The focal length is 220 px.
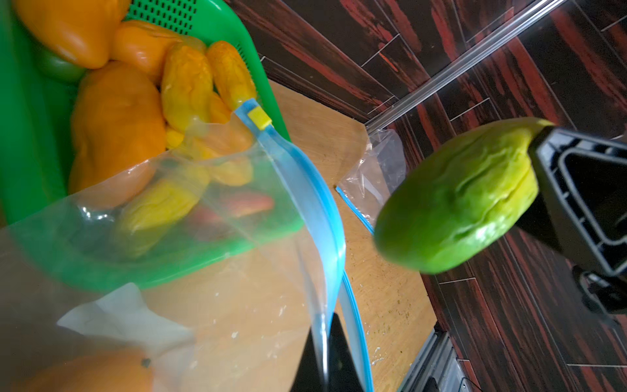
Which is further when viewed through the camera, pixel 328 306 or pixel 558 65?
pixel 558 65

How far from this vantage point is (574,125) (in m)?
0.523

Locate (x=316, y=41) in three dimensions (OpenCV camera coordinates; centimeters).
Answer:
(-1.1, -31.4, 46.8)

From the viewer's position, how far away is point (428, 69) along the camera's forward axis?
663 millimetres

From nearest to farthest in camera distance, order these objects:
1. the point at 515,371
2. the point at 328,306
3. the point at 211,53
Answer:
the point at 328,306, the point at 211,53, the point at 515,371

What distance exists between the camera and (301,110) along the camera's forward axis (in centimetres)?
58.3

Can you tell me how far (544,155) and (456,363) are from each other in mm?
804

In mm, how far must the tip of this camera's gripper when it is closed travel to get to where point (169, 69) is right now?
294

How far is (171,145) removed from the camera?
0.248 meters

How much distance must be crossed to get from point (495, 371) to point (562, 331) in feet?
0.653

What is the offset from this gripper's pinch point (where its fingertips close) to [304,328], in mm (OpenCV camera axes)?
(-21, 98, 174)

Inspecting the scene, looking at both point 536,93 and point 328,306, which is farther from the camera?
point 536,93

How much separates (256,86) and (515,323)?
0.822 meters

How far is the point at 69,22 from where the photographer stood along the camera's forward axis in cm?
18.9

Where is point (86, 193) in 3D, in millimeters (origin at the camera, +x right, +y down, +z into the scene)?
(-204, -4, 191)

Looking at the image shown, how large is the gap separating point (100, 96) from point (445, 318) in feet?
2.936

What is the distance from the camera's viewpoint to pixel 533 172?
10.8 centimetres

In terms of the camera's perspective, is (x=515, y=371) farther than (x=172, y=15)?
Yes

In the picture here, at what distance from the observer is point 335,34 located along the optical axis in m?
0.466

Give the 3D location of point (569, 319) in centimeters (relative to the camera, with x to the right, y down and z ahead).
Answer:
(59.9, 27.3, 52.7)

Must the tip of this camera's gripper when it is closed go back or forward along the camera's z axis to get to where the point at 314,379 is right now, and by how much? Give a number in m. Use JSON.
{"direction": "back", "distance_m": 0.034}

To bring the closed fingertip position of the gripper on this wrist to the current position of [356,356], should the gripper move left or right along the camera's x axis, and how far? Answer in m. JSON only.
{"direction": "right", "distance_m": 0.033}

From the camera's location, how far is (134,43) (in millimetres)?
242

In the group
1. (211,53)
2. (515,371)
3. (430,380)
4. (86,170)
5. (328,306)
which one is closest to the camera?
(328,306)

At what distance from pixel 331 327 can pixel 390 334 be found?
0.512 m

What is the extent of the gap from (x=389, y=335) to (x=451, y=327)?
0.320 m

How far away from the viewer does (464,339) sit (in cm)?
66.4
